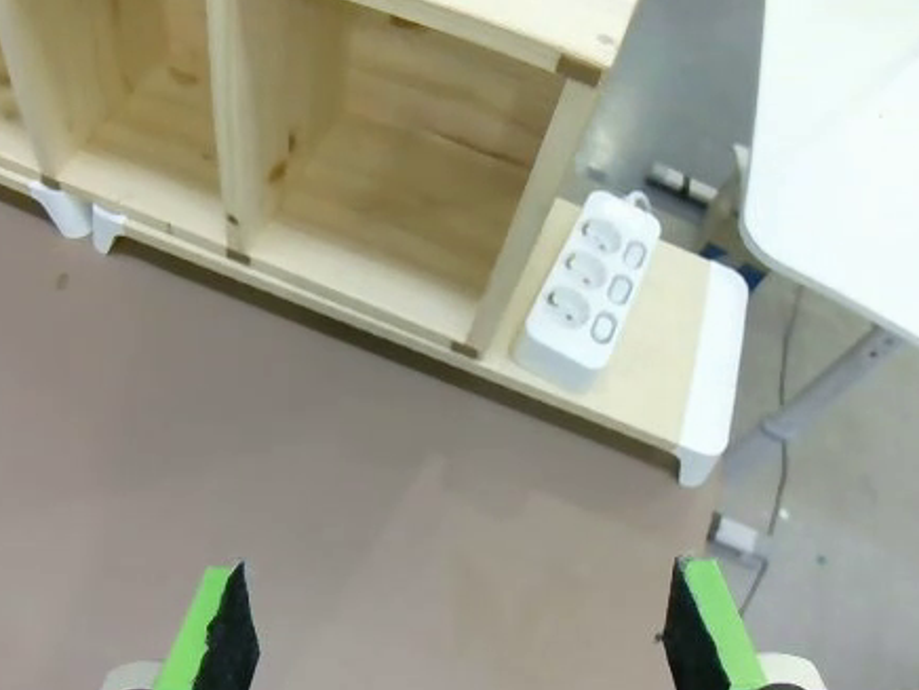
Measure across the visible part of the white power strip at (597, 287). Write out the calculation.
Physical size ≈ 6.9 cm
Opposite edges: (554, 266), (632, 305)
Size in the image = √((632 − 554)² + (305 − 266)²) = 87 px
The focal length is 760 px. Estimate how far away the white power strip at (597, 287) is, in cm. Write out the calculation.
Depth = focal length × physical size ÷ size in the image = 760 × 6.9 ÷ 87 = 60.3 cm
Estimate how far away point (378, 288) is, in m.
0.58
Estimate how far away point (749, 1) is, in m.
2.92
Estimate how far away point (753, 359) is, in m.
1.86
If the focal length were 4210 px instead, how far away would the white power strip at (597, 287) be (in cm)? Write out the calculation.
Depth = focal length × physical size ÷ size in the image = 4210 × 6.9 ÷ 87 = 333.9 cm
